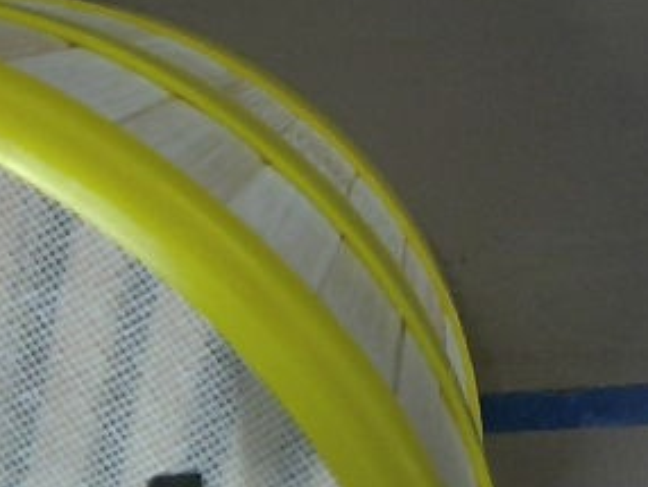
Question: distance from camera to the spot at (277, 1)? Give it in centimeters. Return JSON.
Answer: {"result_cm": 23.3}

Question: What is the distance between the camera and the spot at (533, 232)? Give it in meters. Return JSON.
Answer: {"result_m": 0.239}

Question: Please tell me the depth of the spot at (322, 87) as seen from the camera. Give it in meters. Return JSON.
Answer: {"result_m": 0.236}

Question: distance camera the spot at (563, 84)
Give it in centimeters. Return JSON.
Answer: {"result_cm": 23.0}

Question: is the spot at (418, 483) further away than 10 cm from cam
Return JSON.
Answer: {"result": true}

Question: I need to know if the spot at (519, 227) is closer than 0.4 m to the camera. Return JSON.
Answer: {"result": true}

